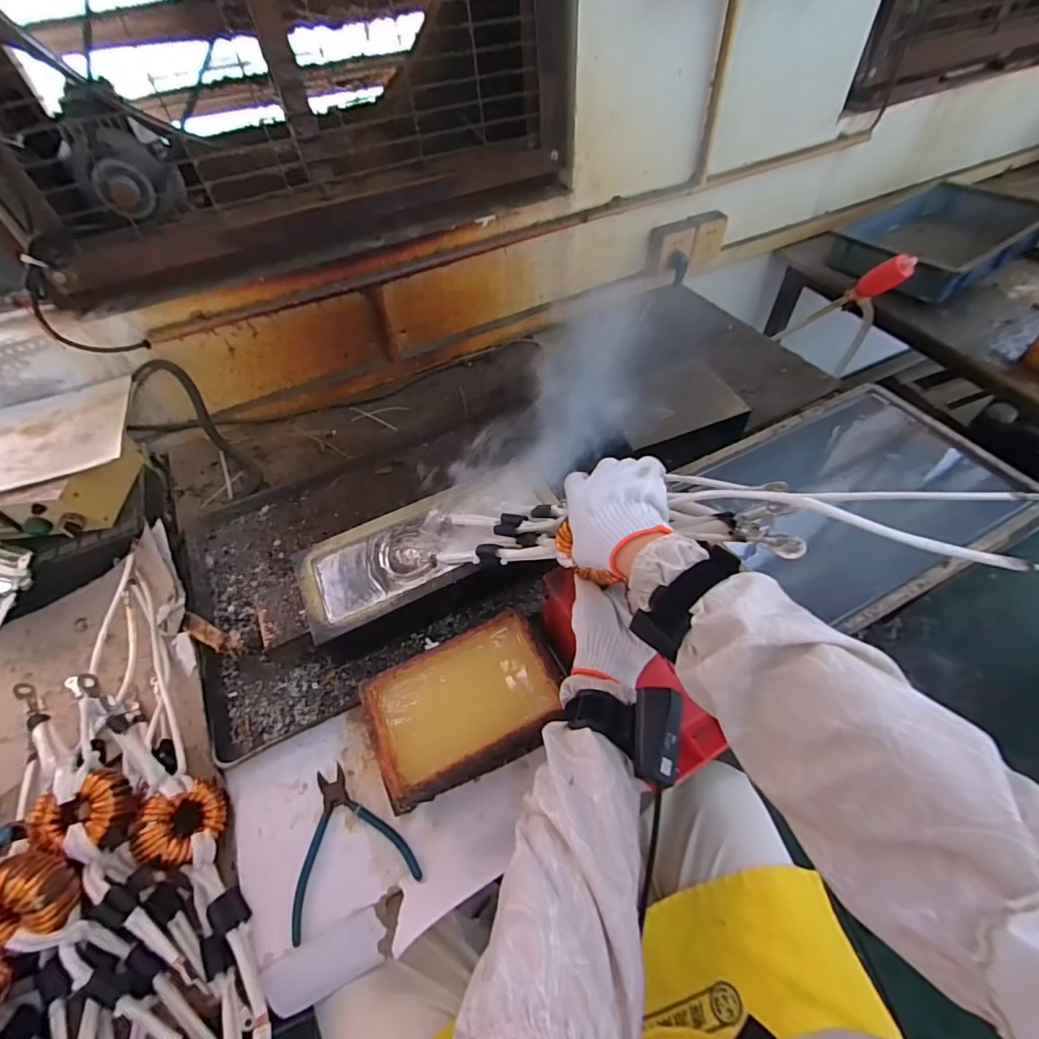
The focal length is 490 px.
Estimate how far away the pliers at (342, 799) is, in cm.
50.5
